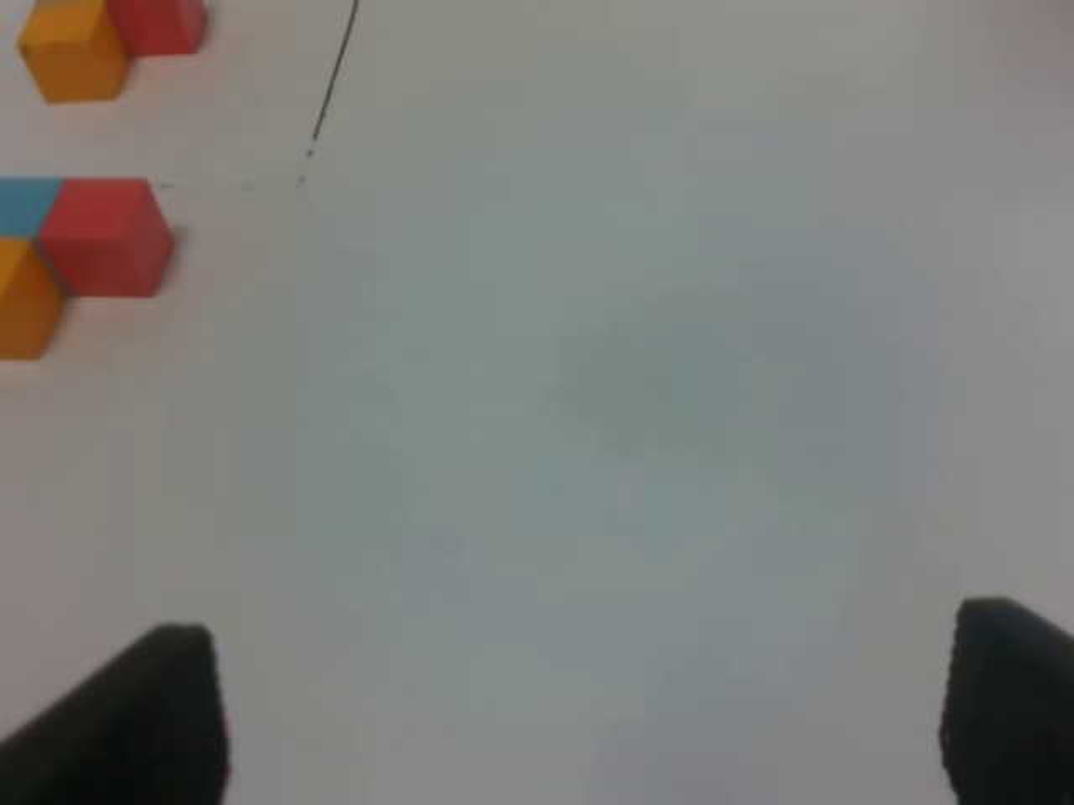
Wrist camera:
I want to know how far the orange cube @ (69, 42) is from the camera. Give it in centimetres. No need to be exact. 50 centimetres
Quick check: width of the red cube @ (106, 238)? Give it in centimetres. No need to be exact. 6 centimetres
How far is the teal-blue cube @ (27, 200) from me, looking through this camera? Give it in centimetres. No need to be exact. 44 centimetres
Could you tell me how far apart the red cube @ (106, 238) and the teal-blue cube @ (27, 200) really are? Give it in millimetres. 47 millimetres
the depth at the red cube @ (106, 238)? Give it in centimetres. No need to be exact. 42 centimetres
